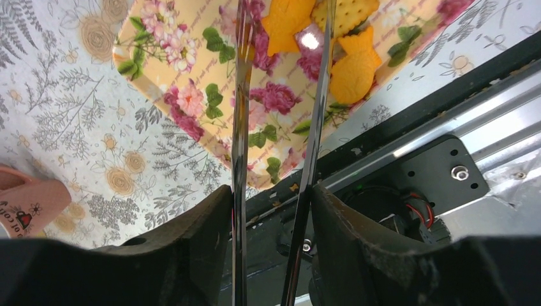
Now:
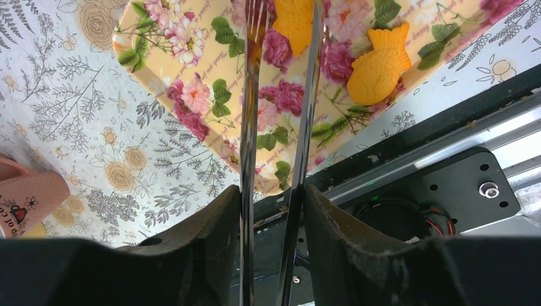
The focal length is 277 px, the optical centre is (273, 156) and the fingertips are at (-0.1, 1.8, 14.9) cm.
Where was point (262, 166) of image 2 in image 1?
[254, 162]
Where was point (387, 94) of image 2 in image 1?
[366, 91]
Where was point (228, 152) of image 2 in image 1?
[222, 151]
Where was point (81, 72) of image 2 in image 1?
[82, 83]
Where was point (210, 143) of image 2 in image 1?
[205, 143]
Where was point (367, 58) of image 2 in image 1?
[343, 59]
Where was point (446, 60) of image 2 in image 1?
[411, 57]
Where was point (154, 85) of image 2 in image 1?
[151, 92]
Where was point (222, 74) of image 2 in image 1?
[214, 79]
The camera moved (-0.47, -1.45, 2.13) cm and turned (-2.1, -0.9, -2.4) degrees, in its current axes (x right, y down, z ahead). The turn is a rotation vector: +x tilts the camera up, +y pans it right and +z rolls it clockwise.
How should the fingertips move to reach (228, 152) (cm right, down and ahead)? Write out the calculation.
Match in image 1: (222, 151)
Lens distortion: small
Corrected for the turn = (222, 151) rotated by (2.1, 0.9, 2.4) degrees = (227, 139)
Shift in y = 139 - 152 = -13 px
Pixels from centre = 139 - 156 = -17 px
Depth = (focal length · move down - pixels from centre · move ahead) / shift = (277 · (-1.45) - (-17) · 2.13) / (-13) = (-401.65 - (-36.21)) / (-13) = -365.44 / (-13) = 28.1 cm
Right of the camera = (x - centre x) · depth / focal length = (228 - 273) · 28.1 / 277 = -4.6 cm
Down from the camera = (y - centre y) · depth / focal length = (152 - 156) · 28.1 / 277 = -0.4 cm
Offset = (right, down, depth) - fingertips = (-4.6, -0.4, 28.1) - (-0.1, 1.8, 14.9) = (-4.5, -2.2, 13.2) cm
Is that point where the fingertips would close? no
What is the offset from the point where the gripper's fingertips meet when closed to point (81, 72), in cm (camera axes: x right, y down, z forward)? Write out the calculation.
Match in image 1: (82, 83)
Lens distortion: small
Corrected for the turn = (82, 83) rotated by (2.1, 0.9, 2.4) degrees = (90, 65)
Shift in x = 90 - 81 = 9 px, too small to triangulate
Depth ≈ 28.9 cm
Right of the camera ≈ -20.3 cm
Down from the camera ≈ -8.9 cm
Offset = (right, down, depth) - fingertips = (-20.3, -8.9, 28.9) - (-0.1, 1.8, 14.9) = (-20.2, -10.7, 14.0) cm
Is that point where the fingertips would close? no
